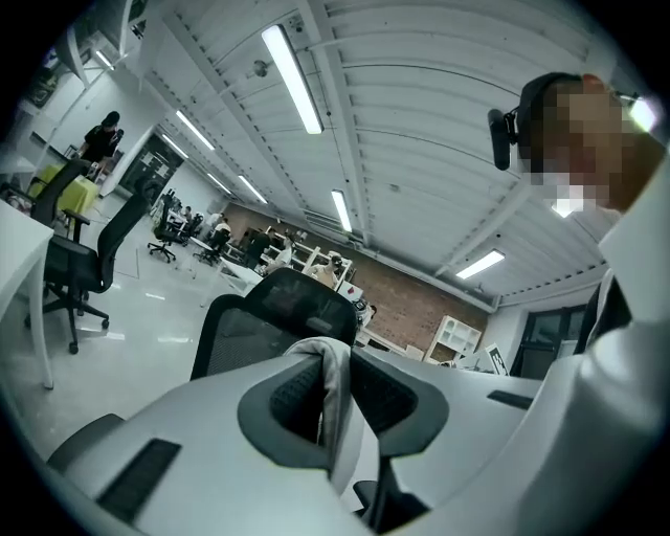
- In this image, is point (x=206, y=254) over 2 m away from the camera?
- yes
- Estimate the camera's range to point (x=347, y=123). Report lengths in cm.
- 135.8 cm.
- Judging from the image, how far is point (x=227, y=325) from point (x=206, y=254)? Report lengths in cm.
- Best guess: 479.6 cm.
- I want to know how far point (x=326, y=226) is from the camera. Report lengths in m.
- 4.194 m.
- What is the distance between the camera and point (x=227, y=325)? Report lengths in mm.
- Roughly 404 mm.
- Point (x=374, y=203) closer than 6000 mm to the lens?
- yes
